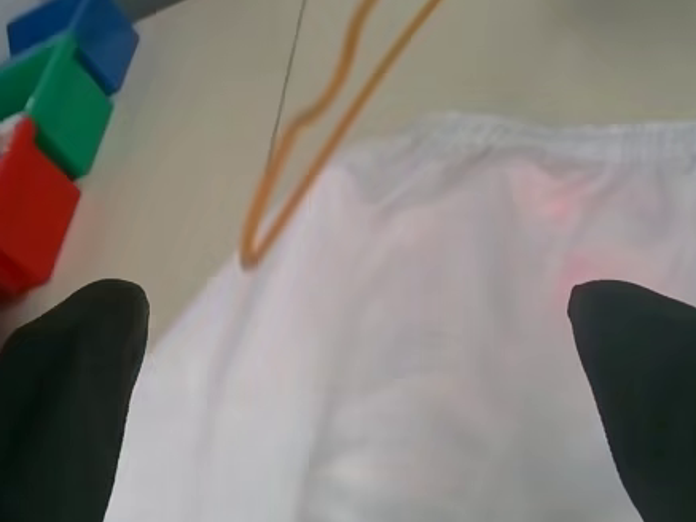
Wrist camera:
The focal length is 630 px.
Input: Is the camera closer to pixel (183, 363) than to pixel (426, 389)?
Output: no
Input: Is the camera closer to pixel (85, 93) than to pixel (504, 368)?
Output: no
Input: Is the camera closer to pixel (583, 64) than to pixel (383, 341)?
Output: no
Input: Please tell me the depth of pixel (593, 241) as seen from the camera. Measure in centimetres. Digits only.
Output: 25.4
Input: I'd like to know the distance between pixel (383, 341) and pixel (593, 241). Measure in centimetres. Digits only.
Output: 9.3
